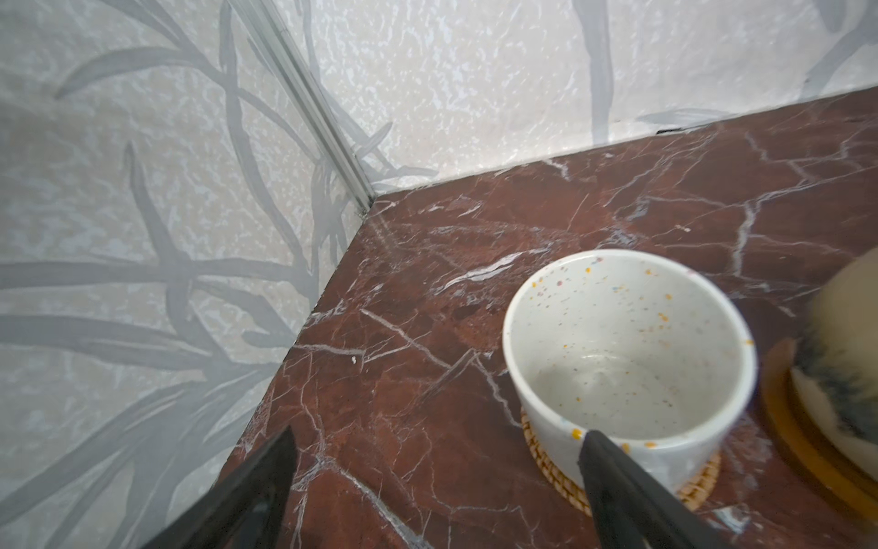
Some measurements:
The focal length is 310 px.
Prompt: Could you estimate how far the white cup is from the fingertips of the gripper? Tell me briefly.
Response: The fingertips are 15.6 centimeters from the white cup.

